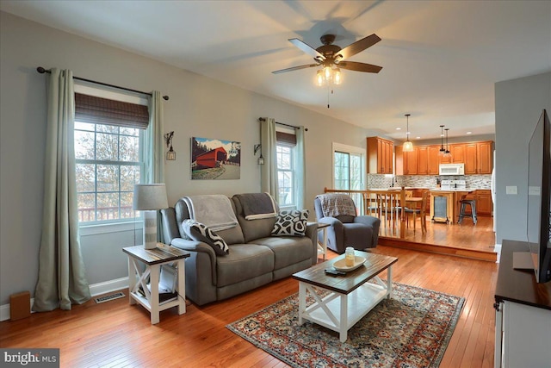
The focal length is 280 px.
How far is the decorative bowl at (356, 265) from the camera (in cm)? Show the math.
Endpoints: (332, 266), (365, 260)
True span ≈ 30.9 cm
Span in pixels = √((365 - 332)² + (266 - 260)²) = 34 px
Depth = focal length × true span / span in pixels = 280 × 30.9 / 34 = 254.5 cm
